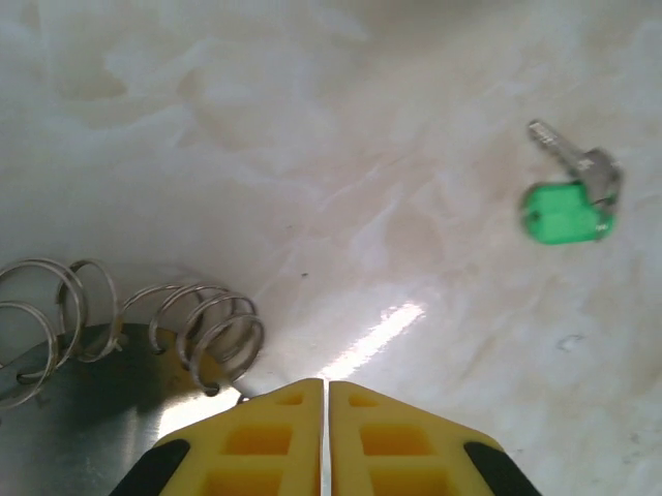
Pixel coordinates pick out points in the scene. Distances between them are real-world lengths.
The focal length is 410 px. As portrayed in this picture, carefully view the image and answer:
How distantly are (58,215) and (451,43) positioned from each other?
0.125 metres

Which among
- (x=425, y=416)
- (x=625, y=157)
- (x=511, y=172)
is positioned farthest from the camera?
(x=625, y=157)

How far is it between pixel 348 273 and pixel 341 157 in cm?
3.5

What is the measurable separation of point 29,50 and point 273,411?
95mm

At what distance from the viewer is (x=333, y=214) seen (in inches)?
4.78

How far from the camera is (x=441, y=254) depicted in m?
0.138

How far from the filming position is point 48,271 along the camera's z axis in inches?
3.75

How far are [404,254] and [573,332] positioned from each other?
9.0 centimetres

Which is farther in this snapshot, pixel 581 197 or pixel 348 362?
pixel 581 197

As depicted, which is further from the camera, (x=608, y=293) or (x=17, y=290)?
(x=608, y=293)

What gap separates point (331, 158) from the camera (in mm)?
120

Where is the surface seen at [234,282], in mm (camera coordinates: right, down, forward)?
(-25, 9, 112)

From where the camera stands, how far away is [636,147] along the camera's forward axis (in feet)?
0.561

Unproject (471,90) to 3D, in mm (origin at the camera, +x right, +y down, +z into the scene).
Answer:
(50, -54, 136)

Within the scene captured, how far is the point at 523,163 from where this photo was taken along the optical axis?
0.485 feet

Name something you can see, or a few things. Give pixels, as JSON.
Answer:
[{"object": "ring", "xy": [198, 332]}]

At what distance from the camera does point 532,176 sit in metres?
0.150

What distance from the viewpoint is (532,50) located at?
0.475 feet
